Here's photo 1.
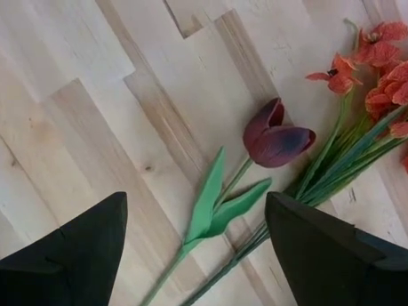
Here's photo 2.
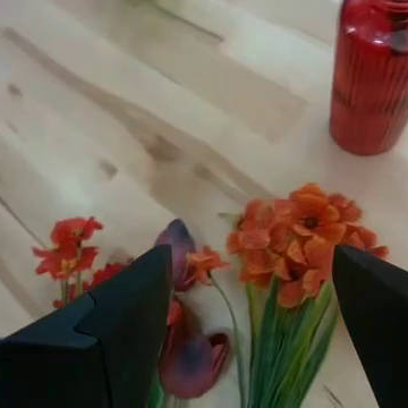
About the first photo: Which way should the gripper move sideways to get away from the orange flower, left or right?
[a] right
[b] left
[b] left
